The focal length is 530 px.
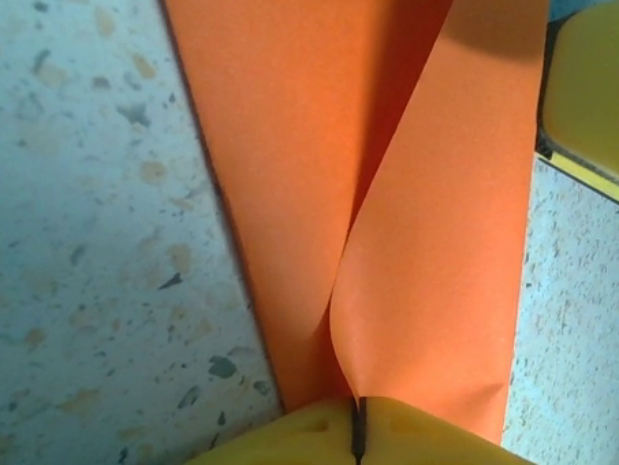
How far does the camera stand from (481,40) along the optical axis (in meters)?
0.088

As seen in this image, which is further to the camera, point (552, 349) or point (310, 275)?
point (552, 349)

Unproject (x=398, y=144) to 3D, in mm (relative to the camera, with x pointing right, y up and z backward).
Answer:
(15, 14, -86)

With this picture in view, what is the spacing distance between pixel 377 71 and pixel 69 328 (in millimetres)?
55

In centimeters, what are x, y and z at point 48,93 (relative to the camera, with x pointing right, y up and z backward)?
(-2.5, 1.4, -5.4)

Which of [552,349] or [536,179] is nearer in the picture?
[536,179]

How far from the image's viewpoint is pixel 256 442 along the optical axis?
7.4 cm

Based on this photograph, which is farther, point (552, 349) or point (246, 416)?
point (552, 349)

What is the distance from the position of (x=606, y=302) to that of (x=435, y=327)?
164 mm

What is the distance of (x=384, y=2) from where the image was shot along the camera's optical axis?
0.078m

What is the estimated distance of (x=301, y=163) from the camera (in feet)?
0.246

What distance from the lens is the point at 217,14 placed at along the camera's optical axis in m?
0.063

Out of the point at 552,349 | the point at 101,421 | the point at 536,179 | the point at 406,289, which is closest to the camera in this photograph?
the point at 101,421

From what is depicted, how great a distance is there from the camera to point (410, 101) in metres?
0.085

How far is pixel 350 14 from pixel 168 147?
0.032m

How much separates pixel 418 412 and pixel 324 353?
0.058ft

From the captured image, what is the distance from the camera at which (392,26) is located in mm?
80

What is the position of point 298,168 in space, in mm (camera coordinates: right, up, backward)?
(-1, 9, -75)

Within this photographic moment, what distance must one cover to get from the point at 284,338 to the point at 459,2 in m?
0.061

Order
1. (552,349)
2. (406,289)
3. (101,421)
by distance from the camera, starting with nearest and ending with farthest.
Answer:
(101,421) → (406,289) → (552,349)

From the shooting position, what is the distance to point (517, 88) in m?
0.094

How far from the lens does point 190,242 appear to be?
2.70 inches
